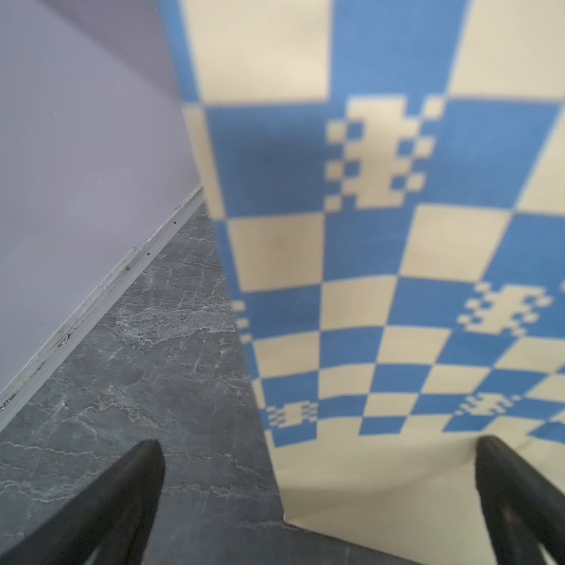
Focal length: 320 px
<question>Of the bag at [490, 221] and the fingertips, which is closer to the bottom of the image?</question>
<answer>the fingertips</answer>
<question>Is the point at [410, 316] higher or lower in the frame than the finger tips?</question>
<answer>higher</answer>
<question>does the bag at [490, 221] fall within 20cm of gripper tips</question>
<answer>yes</answer>
